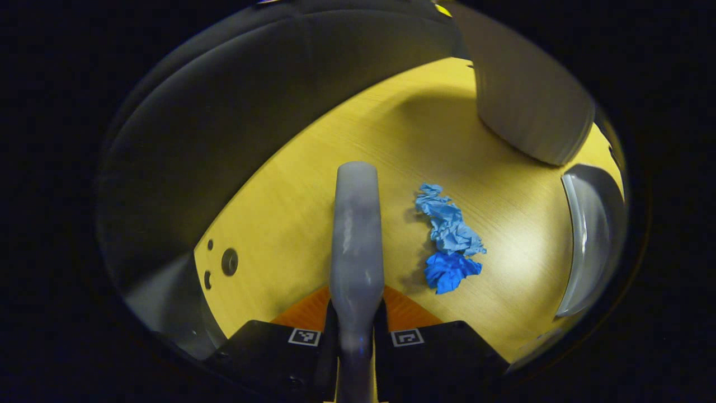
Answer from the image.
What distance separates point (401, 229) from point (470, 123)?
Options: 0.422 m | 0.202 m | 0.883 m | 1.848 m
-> 0.202 m
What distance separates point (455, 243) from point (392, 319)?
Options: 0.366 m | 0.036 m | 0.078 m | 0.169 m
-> 0.078 m
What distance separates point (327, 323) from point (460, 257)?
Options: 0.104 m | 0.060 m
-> 0.104 m
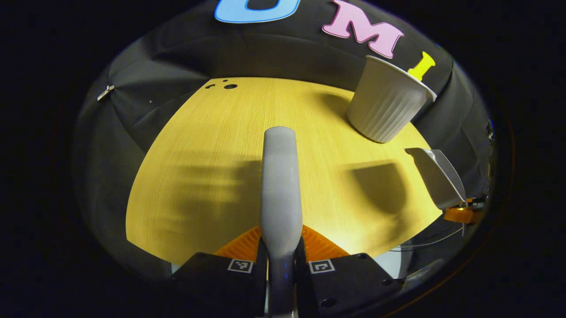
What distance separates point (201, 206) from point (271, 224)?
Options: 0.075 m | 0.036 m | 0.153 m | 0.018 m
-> 0.153 m
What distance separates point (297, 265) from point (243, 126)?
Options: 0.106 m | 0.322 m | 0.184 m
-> 0.322 m
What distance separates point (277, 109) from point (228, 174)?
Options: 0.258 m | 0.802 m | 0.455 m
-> 0.258 m
